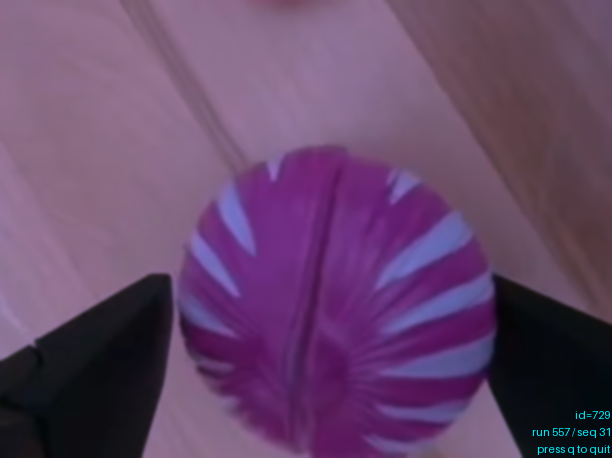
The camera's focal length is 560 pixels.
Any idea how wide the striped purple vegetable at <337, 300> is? 5.1 centimeters
